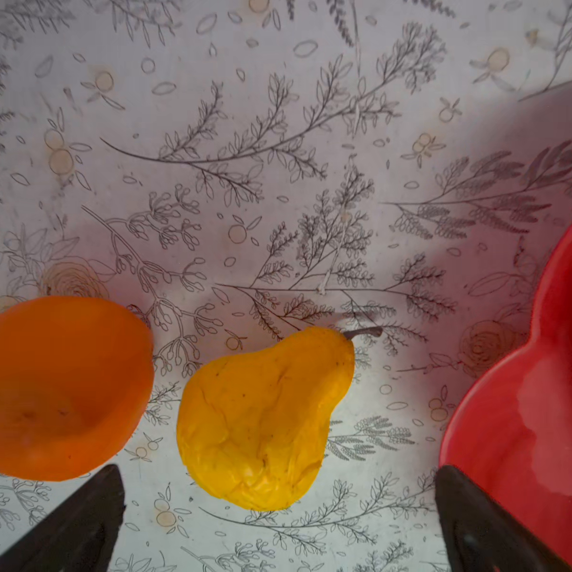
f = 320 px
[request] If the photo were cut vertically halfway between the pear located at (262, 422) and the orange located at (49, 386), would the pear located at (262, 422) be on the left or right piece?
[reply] right
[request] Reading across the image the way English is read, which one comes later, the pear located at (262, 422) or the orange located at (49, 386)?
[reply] the pear
